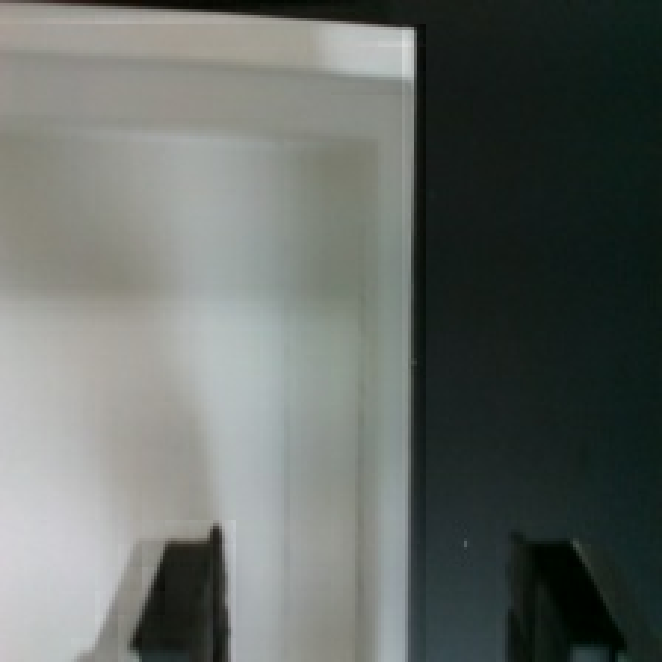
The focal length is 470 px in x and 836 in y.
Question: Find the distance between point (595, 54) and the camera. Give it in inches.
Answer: Roughly 6.8 inches from the viewpoint.

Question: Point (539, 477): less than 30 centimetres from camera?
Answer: Yes

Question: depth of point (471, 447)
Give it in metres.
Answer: 0.184 metres.

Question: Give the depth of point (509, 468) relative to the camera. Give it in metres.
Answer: Estimated at 0.186 metres.

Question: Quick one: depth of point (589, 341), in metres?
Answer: The depth is 0.182 metres.

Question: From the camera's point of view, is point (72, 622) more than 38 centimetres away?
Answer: No

